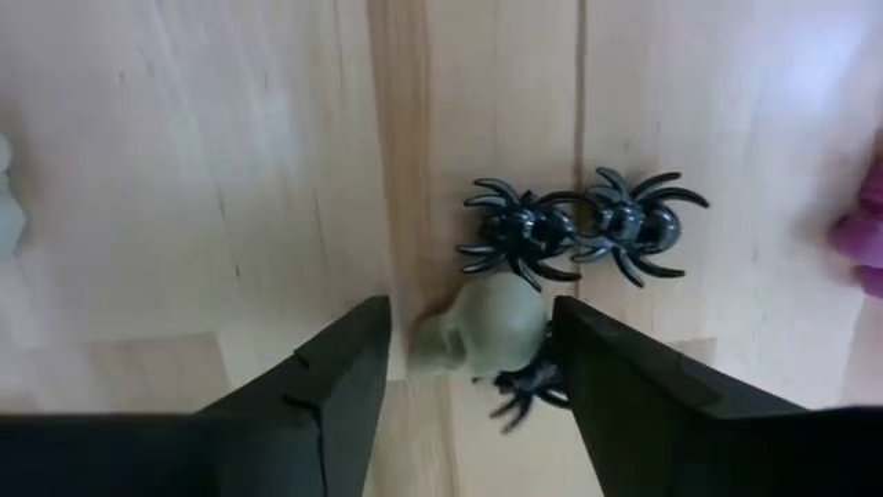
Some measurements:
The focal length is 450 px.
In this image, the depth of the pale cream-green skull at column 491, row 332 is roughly 10 centimeters.
